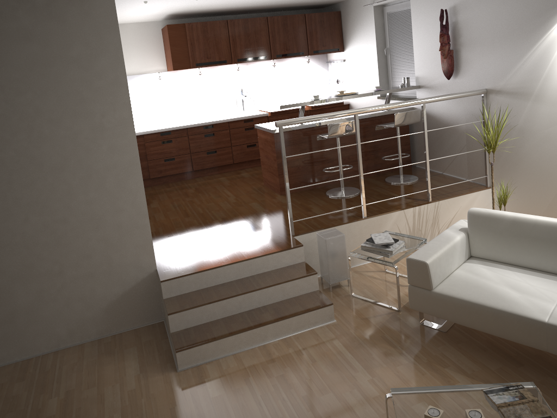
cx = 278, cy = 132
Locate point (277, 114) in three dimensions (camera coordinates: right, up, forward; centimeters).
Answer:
(-1, 28, 737)

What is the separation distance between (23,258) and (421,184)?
4023mm

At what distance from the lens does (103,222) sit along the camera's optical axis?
3715mm

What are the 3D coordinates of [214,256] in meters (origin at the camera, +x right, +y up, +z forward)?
(-0.55, -1.05, 4.04)

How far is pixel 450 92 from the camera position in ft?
17.8

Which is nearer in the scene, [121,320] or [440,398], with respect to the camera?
[440,398]

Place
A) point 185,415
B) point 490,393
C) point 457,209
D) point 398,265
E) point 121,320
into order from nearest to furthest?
point 490,393 < point 185,415 < point 121,320 < point 398,265 < point 457,209

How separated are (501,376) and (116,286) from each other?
2810mm

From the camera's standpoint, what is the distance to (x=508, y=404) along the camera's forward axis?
2.25 m

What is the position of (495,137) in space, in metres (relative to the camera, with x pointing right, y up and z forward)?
(1.90, -0.05, 4.18)

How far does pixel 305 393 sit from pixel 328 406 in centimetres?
18

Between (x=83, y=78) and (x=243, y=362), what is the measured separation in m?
2.35

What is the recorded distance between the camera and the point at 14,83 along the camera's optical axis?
340cm

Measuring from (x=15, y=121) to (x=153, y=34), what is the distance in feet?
13.1

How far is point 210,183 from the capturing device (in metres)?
6.60

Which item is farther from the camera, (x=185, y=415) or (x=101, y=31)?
(x=101, y=31)

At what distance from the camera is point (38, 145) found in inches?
138

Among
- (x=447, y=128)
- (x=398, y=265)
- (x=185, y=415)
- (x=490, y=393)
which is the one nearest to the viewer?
(x=490, y=393)

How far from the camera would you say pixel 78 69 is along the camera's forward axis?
11.6ft

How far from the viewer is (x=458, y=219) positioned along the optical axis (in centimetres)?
495

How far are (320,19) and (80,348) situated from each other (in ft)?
18.0

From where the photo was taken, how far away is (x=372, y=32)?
675 centimetres
